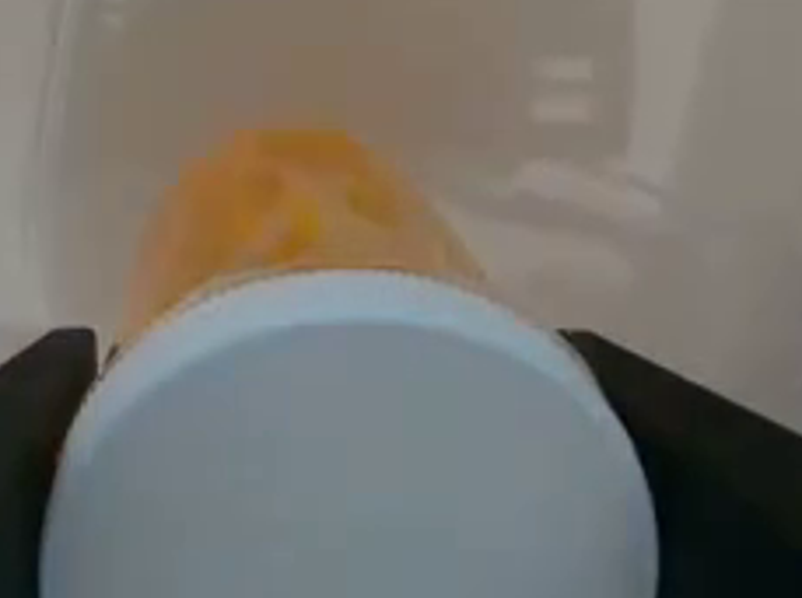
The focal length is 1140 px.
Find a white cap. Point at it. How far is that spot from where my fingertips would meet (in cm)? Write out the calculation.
Where the fingertips would meet: at (343, 374), depth ≈ 10.9 cm
White cap: at (348, 554), depth ≈ 7.7 cm
Ahead = object depth - fingertip depth = 7.7 - 10.9 = -3.2 cm
Right of the fingertips ≈ -0.3 cm
Down from the fingertips ≈ 0.7 cm
Total distance = sqrt(ahead^2 + right^2 + down^2) = sqrt((-3.2)^2 + (-0.3)^2 + 0.7^2) = 3.3 cm
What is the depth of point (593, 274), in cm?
16.7
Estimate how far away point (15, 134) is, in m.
0.166
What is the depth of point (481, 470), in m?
0.076
